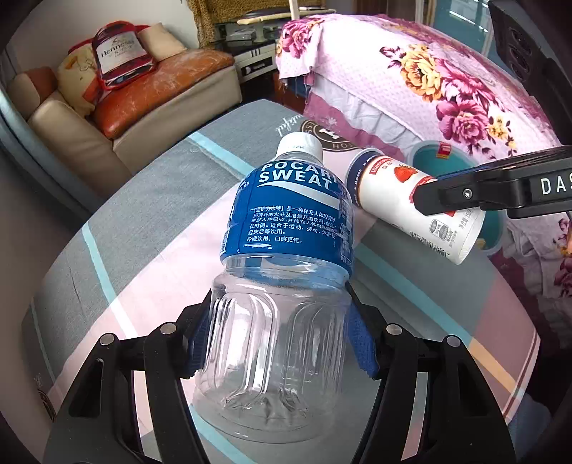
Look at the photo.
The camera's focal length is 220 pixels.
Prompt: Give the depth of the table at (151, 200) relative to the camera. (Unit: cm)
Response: 23 cm or so.

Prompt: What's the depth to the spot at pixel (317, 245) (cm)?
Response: It's roughly 8 cm from the lens.

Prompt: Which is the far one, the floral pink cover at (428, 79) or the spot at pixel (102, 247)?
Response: Probably the floral pink cover at (428, 79).

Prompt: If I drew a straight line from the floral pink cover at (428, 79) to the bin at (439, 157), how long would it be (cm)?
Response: That's roughly 18 cm.

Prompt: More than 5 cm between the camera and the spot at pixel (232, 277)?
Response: Yes

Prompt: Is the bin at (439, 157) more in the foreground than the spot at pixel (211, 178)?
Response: No

